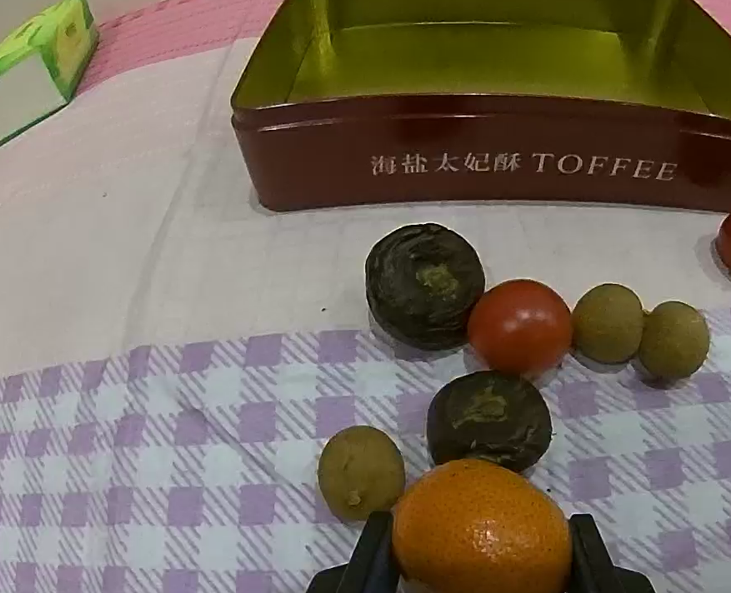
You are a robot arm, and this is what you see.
Query: How far does the camera sit from point (328,404)? Give it in centimetres. Use a full sentence.
Result: Point (328,404) has a depth from the camera of 15.8 cm.
Query: What's the distance to point (173,356) from the camera position? Give it in centimetres. Use a full sentence.
Result: The range from the camera to point (173,356) is 17.8 cm.
Query: What's the camera depth reading for point (490,510)? Give it in centimetres. Use a full sentence.
Result: Point (490,510) appears at a camera distance of 9.0 cm.
Query: How far into the scene is point (449,37), counting from the camera? Give it in centimetres. Use a full sentence.
Result: Point (449,37) appears at a camera distance of 28.9 cm.
Query: is point (411,334) closer than 30 cm to the camera
Return a boolean.
Result: true
Query: Along the viewing direction, how far away is point (578,587)? Give it in centimetres. Use a full sentence.
Result: From the lens, point (578,587) is about 7.8 cm away.
Query: Does point (224,90) sit beyond the 20 cm mark from the camera? Return a boolean.
Result: true
